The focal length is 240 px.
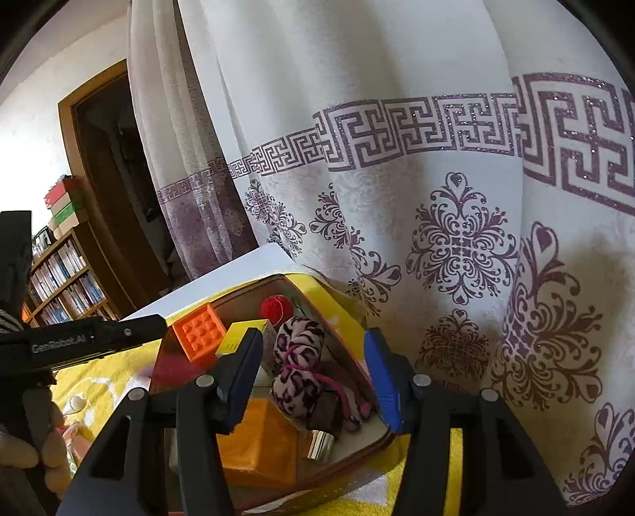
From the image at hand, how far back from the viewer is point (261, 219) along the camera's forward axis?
70.2 cm

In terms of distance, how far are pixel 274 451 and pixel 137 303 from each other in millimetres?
1864

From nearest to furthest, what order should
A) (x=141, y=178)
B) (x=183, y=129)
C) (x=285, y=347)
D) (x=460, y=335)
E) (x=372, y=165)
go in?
1. (x=372, y=165)
2. (x=285, y=347)
3. (x=460, y=335)
4. (x=183, y=129)
5. (x=141, y=178)

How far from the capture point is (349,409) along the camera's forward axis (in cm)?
15.7

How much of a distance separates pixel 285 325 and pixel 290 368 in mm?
44

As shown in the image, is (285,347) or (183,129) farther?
(183,129)

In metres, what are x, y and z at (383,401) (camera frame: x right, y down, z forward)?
(0.027, 0.051, 0.081)

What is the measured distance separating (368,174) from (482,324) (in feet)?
0.71

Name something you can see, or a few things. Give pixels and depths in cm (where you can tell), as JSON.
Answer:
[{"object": "patterned curtain", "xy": [437, 199], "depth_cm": 19.6}, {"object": "spotted plush toy", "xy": [296, 365], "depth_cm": 18.1}, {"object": "tin", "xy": [377, 441], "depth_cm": 9.7}, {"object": "small metal cylinder", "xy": [322, 443], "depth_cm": 13.7}, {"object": "bookshelf", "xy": [64, 278]}]

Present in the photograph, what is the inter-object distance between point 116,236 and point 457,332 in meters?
1.96

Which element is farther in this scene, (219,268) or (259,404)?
(219,268)

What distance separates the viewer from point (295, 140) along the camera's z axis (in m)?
0.30

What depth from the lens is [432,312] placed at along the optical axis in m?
0.27

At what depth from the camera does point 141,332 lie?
134 millimetres

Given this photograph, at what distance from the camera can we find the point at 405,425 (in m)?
0.06

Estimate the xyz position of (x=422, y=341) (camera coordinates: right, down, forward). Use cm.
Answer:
(14.3, 9.2, 28.5)

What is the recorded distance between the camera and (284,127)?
29.5cm

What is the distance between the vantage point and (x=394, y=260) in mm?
199
